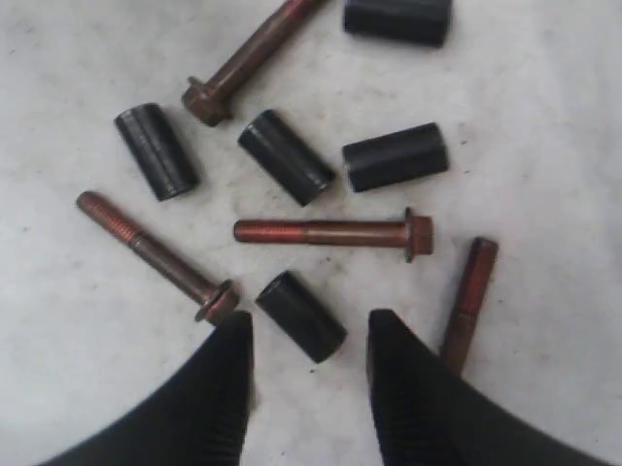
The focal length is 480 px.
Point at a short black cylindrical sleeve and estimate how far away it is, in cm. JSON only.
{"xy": [299, 316], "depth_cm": 17.9}
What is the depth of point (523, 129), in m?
0.17
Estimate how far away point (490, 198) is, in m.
0.18
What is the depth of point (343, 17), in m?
0.16
